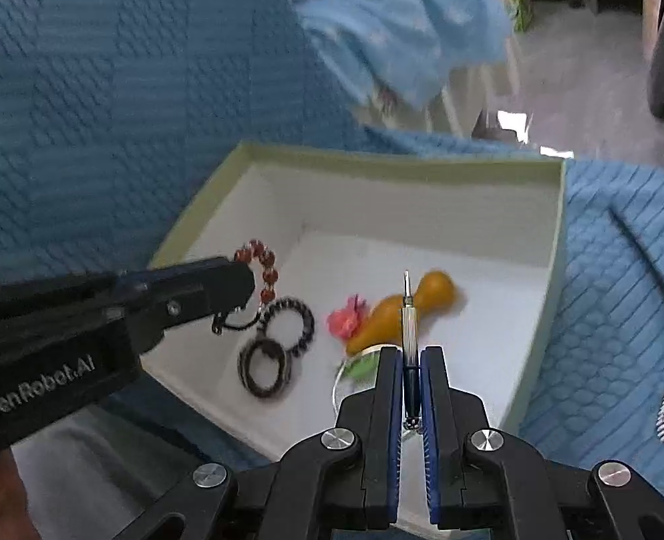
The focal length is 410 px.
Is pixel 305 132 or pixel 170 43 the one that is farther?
pixel 305 132

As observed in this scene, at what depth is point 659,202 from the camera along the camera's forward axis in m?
0.237

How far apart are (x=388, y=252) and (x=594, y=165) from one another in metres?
0.192

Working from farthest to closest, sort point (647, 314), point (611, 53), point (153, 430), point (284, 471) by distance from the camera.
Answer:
point (611, 53) → point (153, 430) → point (647, 314) → point (284, 471)

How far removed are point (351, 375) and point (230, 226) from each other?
0.144 meters

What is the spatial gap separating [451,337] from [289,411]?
0.418ft

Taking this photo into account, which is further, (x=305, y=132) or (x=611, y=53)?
(x=611, y=53)

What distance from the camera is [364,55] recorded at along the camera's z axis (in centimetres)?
42.0

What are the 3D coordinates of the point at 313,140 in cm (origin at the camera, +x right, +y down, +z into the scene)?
(-1.9, -12.0, 37.0)

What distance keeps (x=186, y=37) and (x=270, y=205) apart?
0.507 feet

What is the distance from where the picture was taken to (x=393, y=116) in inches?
19.79

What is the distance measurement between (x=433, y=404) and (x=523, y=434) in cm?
16.1

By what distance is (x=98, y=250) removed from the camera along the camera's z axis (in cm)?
24.8

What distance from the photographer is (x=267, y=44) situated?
309 millimetres

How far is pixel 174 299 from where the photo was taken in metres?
0.134

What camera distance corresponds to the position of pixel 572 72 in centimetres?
93.9

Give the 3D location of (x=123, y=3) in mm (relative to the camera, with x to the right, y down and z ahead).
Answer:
(-158, -181, 217)

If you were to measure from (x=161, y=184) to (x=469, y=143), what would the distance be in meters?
0.273

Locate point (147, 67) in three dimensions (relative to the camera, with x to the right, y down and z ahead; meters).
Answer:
(-0.138, -0.140, 0.247)

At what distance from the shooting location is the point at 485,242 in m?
0.258

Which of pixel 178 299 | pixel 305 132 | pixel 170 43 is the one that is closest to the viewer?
pixel 178 299

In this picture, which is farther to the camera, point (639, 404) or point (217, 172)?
point (217, 172)

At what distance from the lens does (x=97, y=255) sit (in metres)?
0.248
